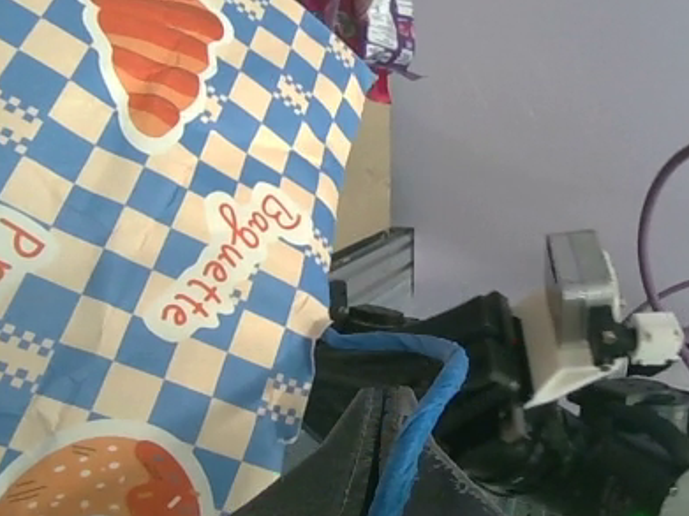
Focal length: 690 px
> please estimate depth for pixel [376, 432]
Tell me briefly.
Somewhere near 112 millimetres.
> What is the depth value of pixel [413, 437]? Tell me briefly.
107 millimetres from the camera.
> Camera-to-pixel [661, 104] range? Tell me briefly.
That's 750 millimetres.
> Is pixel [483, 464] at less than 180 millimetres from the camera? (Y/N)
N
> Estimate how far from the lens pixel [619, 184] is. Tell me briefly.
Close to 793 millimetres.
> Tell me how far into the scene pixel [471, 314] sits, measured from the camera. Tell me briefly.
It's roughly 325 millimetres from the lens.
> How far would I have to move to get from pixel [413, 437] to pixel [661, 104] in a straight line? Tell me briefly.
It's about 760 millimetres.
